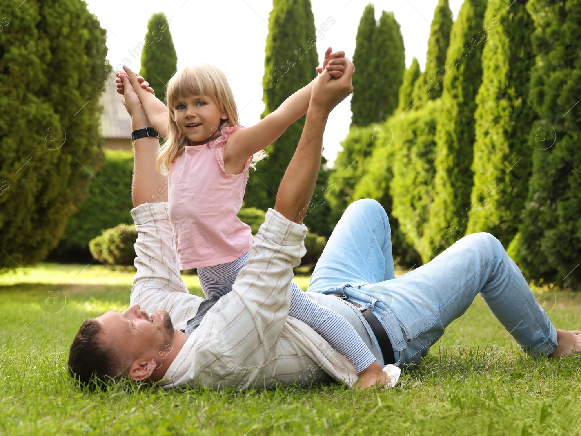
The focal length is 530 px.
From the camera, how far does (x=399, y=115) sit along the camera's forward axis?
1071 cm

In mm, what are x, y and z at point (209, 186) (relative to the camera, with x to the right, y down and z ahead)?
(-329, -127, 2155)

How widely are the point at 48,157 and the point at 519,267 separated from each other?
6509mm

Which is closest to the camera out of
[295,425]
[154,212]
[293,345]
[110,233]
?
[295,425]

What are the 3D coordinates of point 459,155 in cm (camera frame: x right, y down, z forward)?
(274, -102, 858)

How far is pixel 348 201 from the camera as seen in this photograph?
12.3m

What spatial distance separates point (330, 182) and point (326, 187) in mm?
439

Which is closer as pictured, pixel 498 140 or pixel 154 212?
pixel 154 212

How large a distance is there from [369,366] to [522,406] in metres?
0.53

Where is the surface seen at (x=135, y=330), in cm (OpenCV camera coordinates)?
(-55, 40, 189)

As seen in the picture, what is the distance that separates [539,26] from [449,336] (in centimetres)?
480

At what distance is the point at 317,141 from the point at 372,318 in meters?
0.79

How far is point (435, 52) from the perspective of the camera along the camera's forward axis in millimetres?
12924

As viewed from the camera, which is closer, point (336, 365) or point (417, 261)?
point (336, 365)

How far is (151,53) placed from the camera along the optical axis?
1432 cm

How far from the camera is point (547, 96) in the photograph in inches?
247

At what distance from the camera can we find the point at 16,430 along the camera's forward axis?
4.90 feet

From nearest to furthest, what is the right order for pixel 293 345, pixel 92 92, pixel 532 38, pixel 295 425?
1. pixel 295 425
2. pixel 293 345
3. pixel 532 38
4. pixel 92 92

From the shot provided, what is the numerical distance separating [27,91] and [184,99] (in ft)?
19.7

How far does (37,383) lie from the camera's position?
6.70 ft

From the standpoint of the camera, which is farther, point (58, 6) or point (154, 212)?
point (58, 6)

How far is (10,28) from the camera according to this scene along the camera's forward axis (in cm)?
702

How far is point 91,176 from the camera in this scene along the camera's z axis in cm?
845
